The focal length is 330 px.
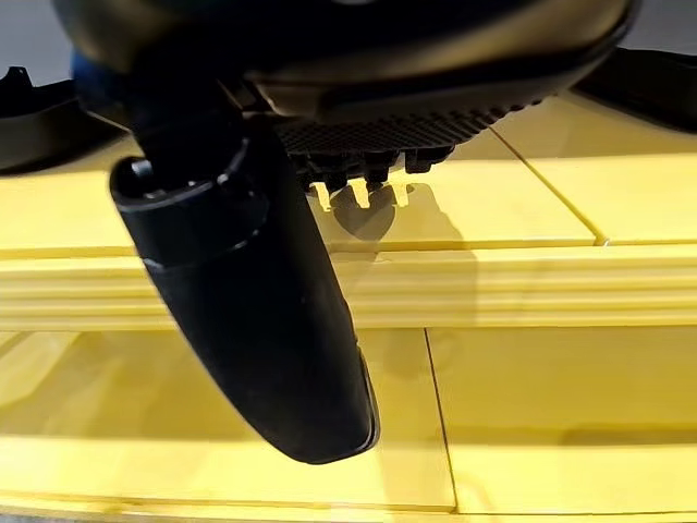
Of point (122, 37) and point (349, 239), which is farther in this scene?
point (349, 239)

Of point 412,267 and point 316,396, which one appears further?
point 412,267

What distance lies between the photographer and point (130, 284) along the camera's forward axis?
0.12 metres

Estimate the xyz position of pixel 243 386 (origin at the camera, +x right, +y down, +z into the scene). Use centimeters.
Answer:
(-2.1, 2.2, 6.5)

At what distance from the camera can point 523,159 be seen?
0.18 meters

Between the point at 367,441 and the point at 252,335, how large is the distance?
49 mm

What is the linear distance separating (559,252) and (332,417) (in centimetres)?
9.7

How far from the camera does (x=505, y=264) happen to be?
11.4 centimetres

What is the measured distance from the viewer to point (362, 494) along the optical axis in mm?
378

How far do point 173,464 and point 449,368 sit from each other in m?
0.40

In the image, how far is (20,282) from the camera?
4.93 inches

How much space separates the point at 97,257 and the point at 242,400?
101mm

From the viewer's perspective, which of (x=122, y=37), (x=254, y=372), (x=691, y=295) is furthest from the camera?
(x=691, y=295)

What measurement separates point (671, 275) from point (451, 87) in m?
0.12

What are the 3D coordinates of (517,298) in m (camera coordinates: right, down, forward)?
(0.060, 0.009, 0.117)

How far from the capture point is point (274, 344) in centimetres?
6.1

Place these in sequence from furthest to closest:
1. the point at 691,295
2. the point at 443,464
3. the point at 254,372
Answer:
the point at 443,464 > the point at 691,295 > the point at 254,372

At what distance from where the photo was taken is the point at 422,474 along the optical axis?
1.287 feet

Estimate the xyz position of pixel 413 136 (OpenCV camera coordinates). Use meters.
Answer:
(0.014, -0.028, 0.068)

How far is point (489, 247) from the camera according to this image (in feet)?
0.41

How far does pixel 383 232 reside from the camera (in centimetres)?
13.1

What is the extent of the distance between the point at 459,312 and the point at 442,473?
359mm

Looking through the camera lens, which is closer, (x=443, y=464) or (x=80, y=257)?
(x=80, y=257)
